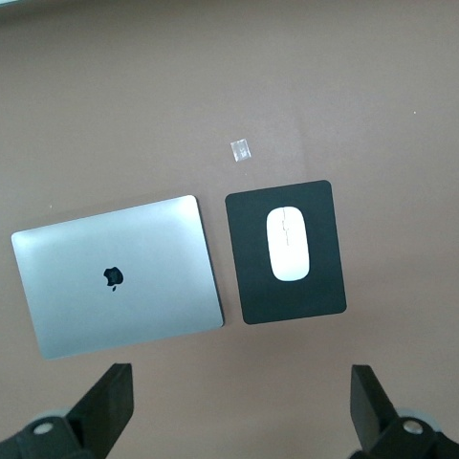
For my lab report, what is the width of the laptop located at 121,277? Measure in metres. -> About 0.208 metres.
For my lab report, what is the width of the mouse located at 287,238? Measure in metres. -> About 0.059 metres.
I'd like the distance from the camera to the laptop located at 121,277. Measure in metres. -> About 0.577 metres.
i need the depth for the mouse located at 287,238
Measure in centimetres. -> About 56.9 centimetres.
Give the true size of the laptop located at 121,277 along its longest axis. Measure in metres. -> About 0.303 metres.
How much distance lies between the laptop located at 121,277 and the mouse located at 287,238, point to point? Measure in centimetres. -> About 26.5 centimetres.
